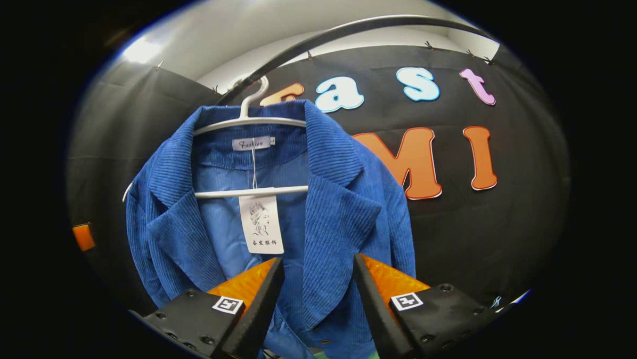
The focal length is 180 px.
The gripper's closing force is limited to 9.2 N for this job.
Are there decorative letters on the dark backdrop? Yes, there are.
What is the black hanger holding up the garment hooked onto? The hanger is white, not black, and its hook is up near the curved dark rail.
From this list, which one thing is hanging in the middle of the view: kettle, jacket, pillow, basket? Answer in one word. Jacket
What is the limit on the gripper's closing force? The closing force is limited to 9.2 N.
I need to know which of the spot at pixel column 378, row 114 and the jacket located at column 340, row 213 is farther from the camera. the spot at pixel column 378, row 114
